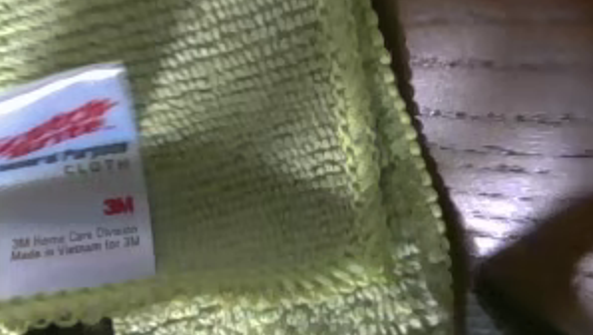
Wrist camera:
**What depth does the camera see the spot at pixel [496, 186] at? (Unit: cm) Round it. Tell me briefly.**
It's 9 cm away.

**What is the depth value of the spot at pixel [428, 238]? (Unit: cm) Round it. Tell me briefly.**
Looks like 9 cm.

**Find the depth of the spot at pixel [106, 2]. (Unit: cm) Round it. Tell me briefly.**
Depth: 8 cm.

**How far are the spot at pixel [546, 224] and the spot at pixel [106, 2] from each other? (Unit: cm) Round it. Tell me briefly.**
Around 6 cm, point to point.

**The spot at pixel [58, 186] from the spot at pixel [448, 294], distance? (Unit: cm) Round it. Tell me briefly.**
They're about 6 cm apart.

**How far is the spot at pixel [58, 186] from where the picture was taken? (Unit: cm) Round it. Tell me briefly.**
Maybe 9 cm.

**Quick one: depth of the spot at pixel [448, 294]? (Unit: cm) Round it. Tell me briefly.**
Estimated at 9 cm.

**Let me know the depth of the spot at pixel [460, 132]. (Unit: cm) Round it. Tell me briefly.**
Looks like 9 cm.

